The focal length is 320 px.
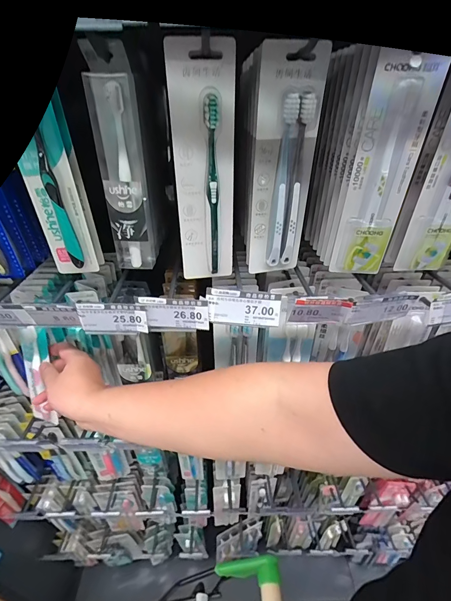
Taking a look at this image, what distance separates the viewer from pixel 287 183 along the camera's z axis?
0.36 meters

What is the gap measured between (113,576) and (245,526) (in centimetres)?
47.0

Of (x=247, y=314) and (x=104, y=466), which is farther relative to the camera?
(x=104, y=466)

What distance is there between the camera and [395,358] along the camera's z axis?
27.4 centimetres

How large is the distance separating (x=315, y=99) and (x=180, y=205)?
0.17 meters

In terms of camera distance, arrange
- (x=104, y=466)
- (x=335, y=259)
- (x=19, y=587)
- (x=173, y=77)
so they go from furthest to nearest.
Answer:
(x=19, y=587) → (x=104, y=466) → (x=335, y=259) → (x=173, y=77)

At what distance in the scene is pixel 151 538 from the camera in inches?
35.21

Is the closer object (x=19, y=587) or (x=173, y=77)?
(x=173, y=77)

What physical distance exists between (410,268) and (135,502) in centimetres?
79.4

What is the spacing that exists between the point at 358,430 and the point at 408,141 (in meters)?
0.28

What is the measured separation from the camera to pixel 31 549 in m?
0.88

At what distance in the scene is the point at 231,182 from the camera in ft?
1.17

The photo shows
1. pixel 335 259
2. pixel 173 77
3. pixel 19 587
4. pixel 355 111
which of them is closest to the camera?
pixel 173 77

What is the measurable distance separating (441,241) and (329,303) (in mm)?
153

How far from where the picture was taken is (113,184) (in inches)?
13.16

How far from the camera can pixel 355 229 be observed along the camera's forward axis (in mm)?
364

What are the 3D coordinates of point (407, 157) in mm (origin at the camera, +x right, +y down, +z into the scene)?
(186, -147, 328)

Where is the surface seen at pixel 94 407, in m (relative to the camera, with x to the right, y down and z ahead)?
(-0.157, 0.128, 0.384)

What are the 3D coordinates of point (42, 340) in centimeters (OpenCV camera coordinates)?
(-26.9, 5.8, 47.0)

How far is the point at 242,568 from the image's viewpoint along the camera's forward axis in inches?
17.72

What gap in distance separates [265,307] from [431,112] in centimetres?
24.5

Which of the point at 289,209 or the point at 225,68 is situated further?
the point at 289,209

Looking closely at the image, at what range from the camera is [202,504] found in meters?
0.78
